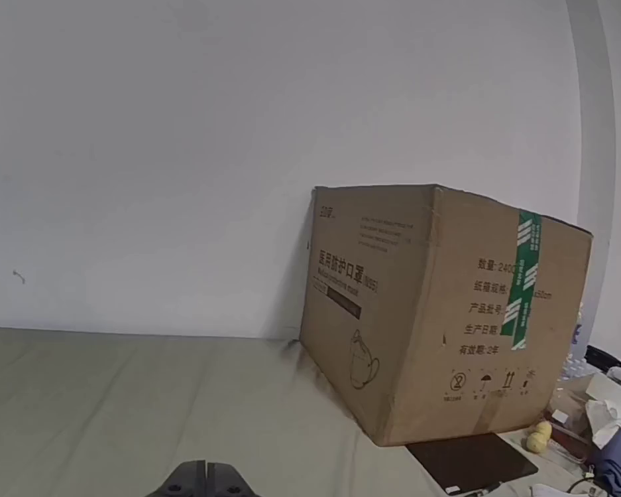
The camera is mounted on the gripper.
Q: I'd like the distance from the camera to point <283, 233>. Measure in metres.
A: Roughly 1.193 m from the viewpoint.
Q: Estimate, in the real 3D scene, the distance from point <306, 242> to point <149, 103>. Measure in metres.
A: approx 0.647 m
Q: How far away from the viewer does point <306, 242> sit, in metres?
A: Roughly 1.222 m from the viewpoint.
Q: Between point <44, 423> and point <301, 332>, which is at greater depth?
A: The farther one is point <301, 332>.
Q: the camera and point <511, 392> more than 1 m apart? Write 1 for yes and 0 for no.
A: 0
Q: Distance of point <398, 247> from the lens, in metres?
A: Roughly 0.738 m from the viewpoint.
